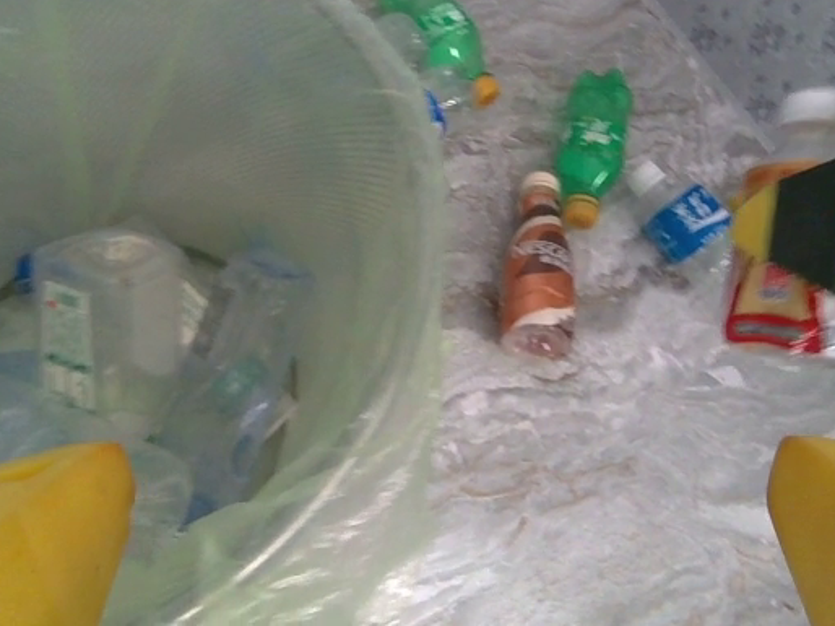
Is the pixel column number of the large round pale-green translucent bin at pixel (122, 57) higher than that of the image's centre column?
No

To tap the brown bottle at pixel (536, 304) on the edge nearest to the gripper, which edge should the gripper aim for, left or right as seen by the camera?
Left

